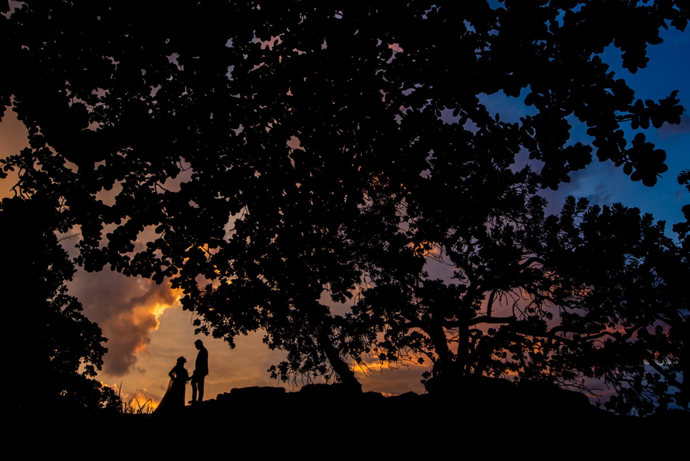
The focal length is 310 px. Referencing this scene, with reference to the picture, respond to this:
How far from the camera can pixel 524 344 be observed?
1105 cm

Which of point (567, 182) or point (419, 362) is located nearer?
point (567, 182)

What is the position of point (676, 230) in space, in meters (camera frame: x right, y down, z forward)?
(11.18, 0.01, 10.33)

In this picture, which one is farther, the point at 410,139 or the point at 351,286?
the point at 351,286

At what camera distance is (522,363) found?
37.8 feet

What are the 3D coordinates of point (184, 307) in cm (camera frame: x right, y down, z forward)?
(-304, 145, 579)

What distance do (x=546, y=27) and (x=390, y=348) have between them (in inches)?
476

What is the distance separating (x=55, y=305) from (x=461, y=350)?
71.4ft

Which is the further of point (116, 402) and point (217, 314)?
point (116, 402)

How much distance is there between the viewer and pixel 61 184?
5992 millimetres

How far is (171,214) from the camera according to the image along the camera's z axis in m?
5.30

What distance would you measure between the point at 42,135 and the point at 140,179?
2.19 metres

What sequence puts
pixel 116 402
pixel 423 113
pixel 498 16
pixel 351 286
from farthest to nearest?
pixel 116 402
pixel 351 286
pixel 423 113
pixel 498 16

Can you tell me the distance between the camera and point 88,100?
21.3ft

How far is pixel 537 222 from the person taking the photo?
36.1 feet

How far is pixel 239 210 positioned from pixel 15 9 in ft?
15.5

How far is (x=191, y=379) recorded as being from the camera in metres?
10.6

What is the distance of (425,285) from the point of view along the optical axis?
28.3ft

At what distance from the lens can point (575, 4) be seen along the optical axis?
367cm

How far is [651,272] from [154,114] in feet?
47.0

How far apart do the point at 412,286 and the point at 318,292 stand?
527 cm

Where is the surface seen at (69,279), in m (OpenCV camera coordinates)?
(-9.79, 1.75, 10.88)

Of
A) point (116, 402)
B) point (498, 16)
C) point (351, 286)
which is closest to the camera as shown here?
point (498, 16)
